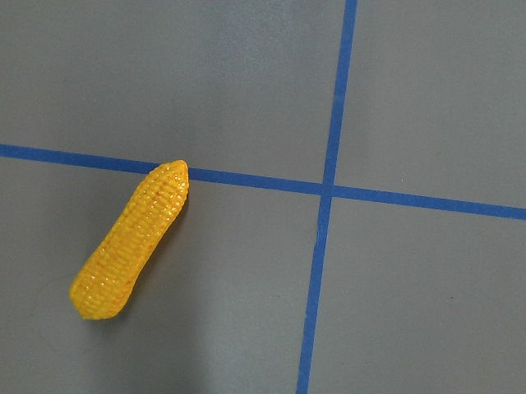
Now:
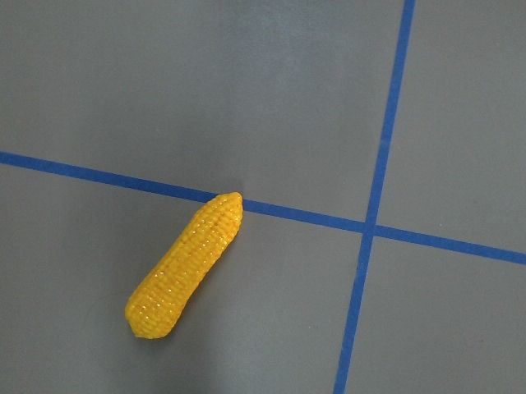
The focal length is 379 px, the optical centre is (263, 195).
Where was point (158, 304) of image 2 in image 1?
[101, 283]
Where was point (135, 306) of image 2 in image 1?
[77, 286]
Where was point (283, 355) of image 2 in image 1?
[246, 327]
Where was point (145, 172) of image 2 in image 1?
[83, 145]
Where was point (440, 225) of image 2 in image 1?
[401, 181]
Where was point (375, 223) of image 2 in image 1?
[333, 184]
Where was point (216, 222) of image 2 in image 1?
[158, 192]
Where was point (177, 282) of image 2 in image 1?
[120, 258]
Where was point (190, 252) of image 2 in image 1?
[131, 225]
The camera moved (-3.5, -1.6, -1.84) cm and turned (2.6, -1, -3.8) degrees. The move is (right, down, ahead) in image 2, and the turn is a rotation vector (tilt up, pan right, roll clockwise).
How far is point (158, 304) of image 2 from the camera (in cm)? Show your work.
Match in image 1: (101, 283)
Lens distortion: small
With the camera's turn undone = (101, 283) rotated by (-2.6, 1, 3.8) degrees = (101, 290)
Disparity in x = 101 - 158 = -57 px
Pixels from centre = 101 - 263 = -162 px
Depth = (focal length · move right - pixels from centre · move ahead) / disparity = (379 · (-3.5) - (-162) · (-1.84)) / (-57) = (-1326.5 - 298.08) / (-57) = -1624.58 / (-57) = 28.5 cm
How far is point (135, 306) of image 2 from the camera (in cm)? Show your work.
Match in image 1: (77, 286)
Lens distortion: small
With the camera's turn undone = (77, 286) rotated by (-2.6, 1, 3.8) degrees = (77, 291)
Disparity in x = 77 - 135 = -58 px
Pixels from centre = 77 - 263 = -186 px
Depth = (focal length · move right - pixels from centre · move ahead) / disparity = (379 · (-3.5) - (-186) · (-1.84)) / (-58) = (-1326.5 - 342.24) / (-58) = -1668.74 / (-58) = 28.8 cm
